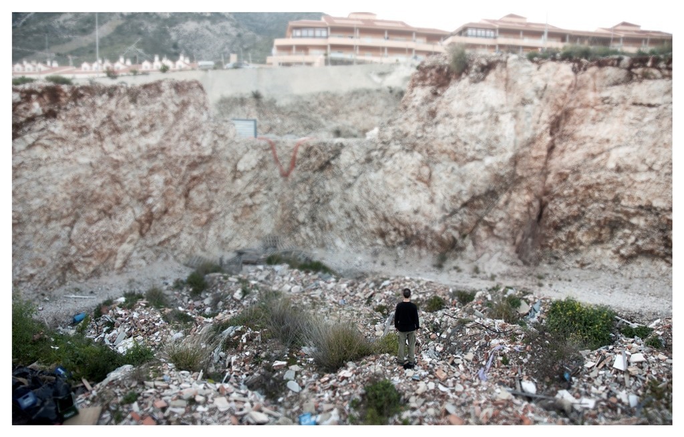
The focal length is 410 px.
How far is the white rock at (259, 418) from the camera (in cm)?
583.2
